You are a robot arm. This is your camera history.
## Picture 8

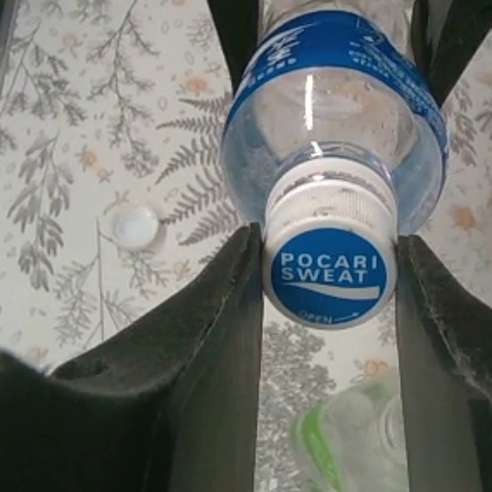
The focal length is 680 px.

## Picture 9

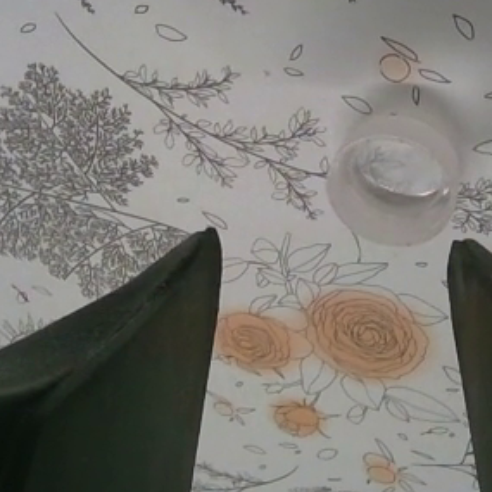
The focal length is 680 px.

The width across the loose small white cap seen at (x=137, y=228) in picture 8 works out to 3.3 cm.
